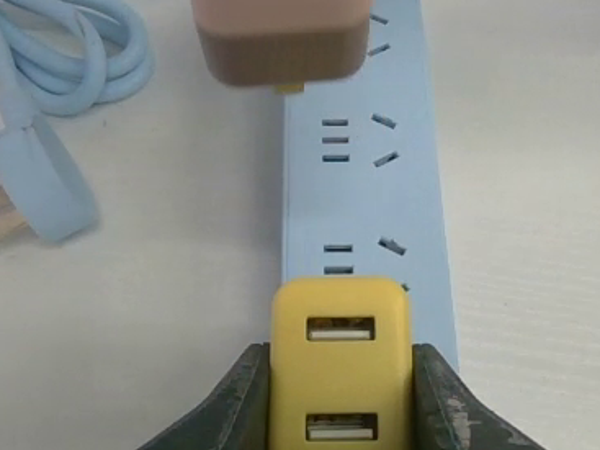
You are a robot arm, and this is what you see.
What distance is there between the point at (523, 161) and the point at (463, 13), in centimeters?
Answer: about 8.1 cm
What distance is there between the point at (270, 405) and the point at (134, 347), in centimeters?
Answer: about 9.8 cm
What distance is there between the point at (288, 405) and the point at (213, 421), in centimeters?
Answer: about 2.4 cm
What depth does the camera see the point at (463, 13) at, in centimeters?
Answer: about 29.6 cm
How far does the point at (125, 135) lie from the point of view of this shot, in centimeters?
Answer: about 25.7 cm
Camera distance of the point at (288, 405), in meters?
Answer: about 0.121 m
